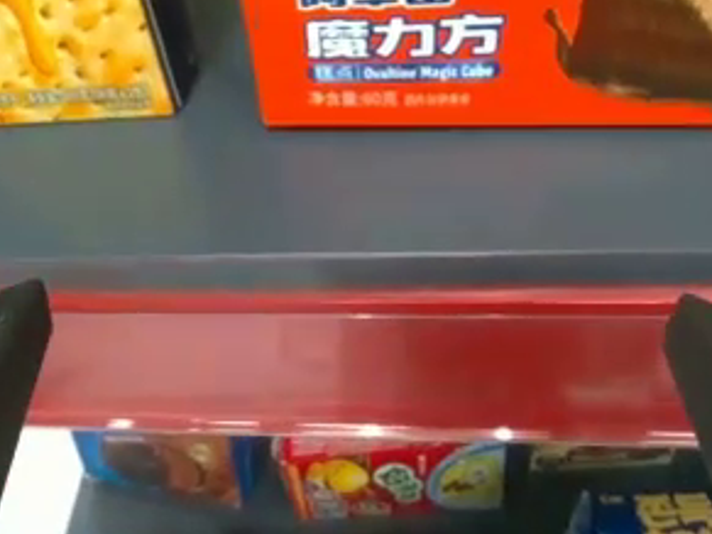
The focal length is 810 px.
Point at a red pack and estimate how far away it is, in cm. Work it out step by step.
Pixel: (351, 476)
Opposite edges: (285, 478), (502, 478)
Apparent size = 502 − 285 = 217 px
Real size ≈ 14.7 cm
Depth = focal length × real size ÷ apparent size = 810 × 14.7 ÷ 217 = 54.9 cm
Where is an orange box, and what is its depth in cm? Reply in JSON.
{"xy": [436, 18], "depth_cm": 20.3}
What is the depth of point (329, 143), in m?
0.23
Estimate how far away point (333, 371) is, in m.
0.21
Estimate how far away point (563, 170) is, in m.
0.21
